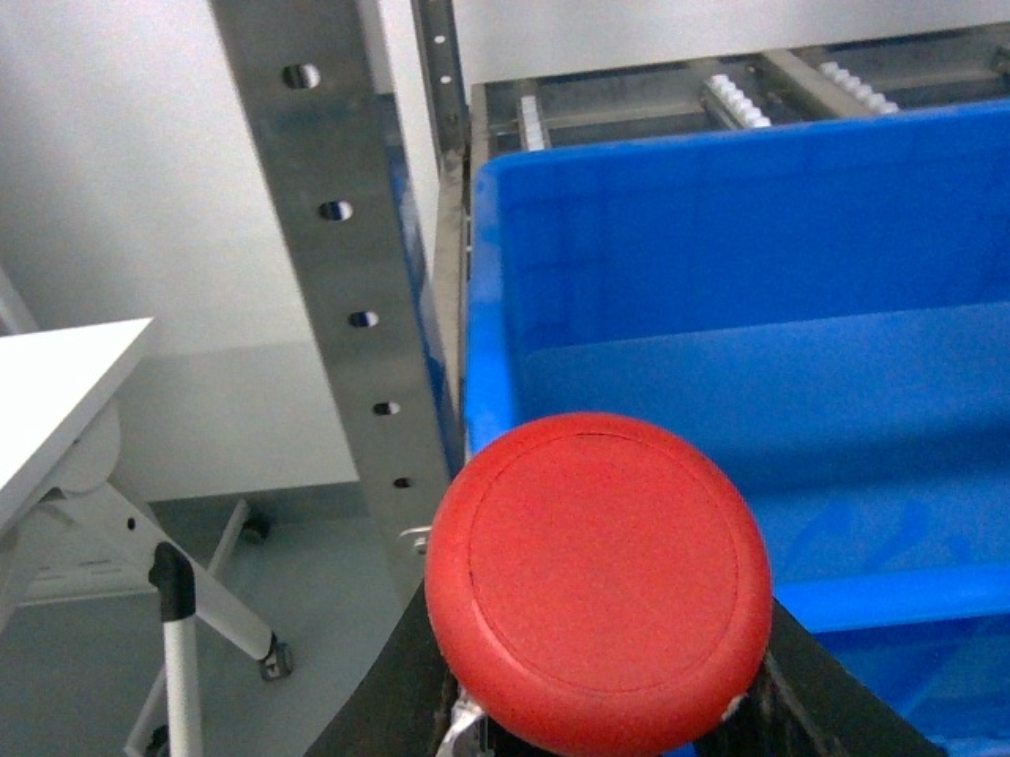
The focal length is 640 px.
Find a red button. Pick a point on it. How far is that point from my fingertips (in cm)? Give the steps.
Where the fingertips would meet: pixel (576, 539), depth: about 10.0 cm
Red button: pixel (600, 576), depth: about 6.3 cm
Forward = object depth - fingertip depth = 6.3 - 10.0 = -3.7 cm
Right of the fingertips: about -0.1 cm
Down from the fingertips: about -0.5 cm
Total distance = sqrt(forward^2 + right^2 + down^2) = sqrt((-3.7)^2 + (-0.1)^2 + (-0.5)^2) = 3.7 cm
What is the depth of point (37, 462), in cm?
59.0
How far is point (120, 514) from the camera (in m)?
0.77
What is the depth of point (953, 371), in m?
0.45
